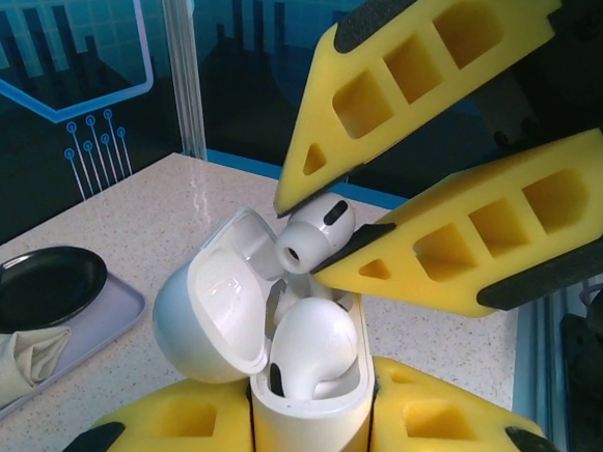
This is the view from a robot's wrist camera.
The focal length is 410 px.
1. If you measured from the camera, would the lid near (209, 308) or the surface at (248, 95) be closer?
lid near (209, 308)
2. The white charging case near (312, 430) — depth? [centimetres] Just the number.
5.9
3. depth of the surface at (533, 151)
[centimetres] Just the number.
8.0
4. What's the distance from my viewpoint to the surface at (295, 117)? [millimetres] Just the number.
782
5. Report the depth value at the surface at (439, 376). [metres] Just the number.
0.427
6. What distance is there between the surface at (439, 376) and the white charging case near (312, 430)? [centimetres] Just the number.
41.7
